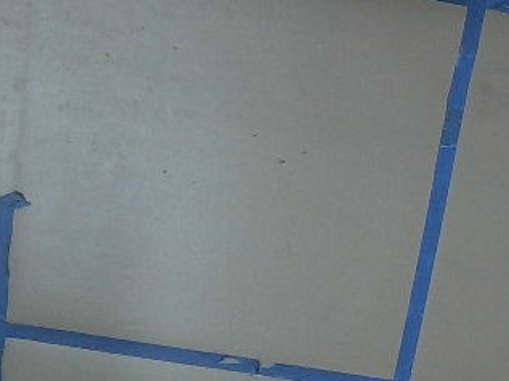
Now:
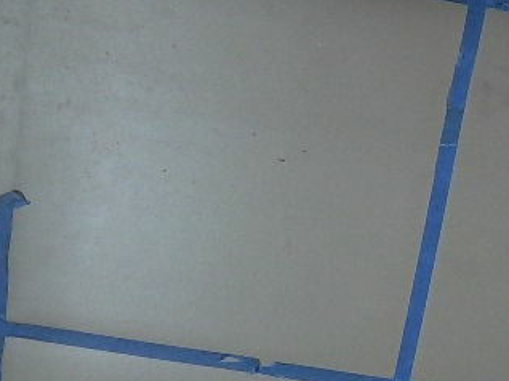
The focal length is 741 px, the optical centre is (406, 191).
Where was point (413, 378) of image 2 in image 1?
[413, 379]
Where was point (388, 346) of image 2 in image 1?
[387, 347]
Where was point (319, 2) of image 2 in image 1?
[318, 4]
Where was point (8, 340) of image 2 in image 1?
[9, 341]
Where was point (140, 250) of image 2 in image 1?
[140, 251]
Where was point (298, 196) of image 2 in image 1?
[298, 197]
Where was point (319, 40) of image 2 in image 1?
[318, 42]
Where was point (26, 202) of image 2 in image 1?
[26, 203]
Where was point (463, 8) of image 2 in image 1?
[462, 10]
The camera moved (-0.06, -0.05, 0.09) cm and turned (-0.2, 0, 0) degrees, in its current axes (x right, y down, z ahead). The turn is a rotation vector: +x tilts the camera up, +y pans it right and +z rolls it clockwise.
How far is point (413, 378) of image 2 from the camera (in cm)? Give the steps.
In image 1: (413, 379)
Lens distortion: small
With the camera's turn undone = (413, 379) rotated by (0.2, 0, 0) degrees = (413, 376)
Parallax in y = 376 - 378 = -2 px, too small to triangulate
Depth: about 46.1 cm
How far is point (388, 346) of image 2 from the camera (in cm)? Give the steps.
In image 1: (387, 347)
Lens distortion: small
With the camera's turn undone = (387, 347) rotated by (0.2, 0, 0) degrees = (387, 344)
Parallax in y = 344 - 346 = -2 px, too small to triangulate
Depth: about 45.6 cm
